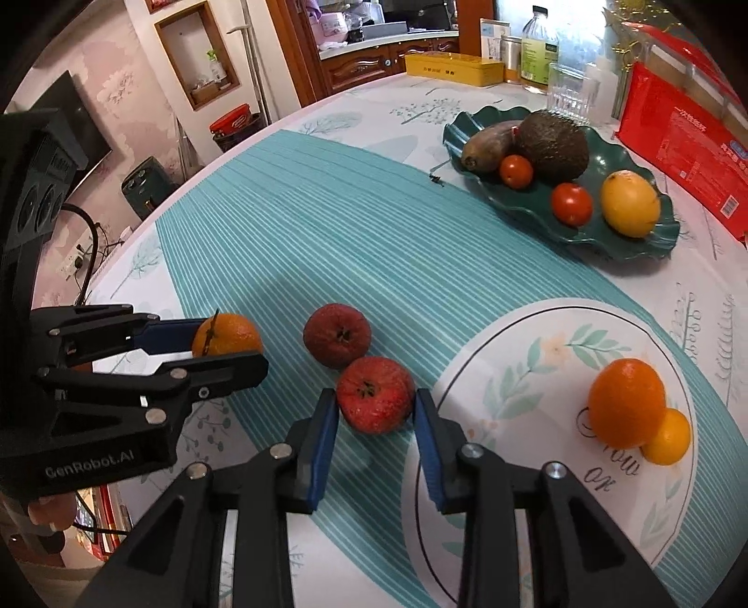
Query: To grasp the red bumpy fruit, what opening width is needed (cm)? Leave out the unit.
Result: 3.1
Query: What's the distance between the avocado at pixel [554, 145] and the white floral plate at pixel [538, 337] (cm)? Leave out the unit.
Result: 14.4
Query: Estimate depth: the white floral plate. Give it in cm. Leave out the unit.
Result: 14.2
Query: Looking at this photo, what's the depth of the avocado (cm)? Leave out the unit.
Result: 15.0
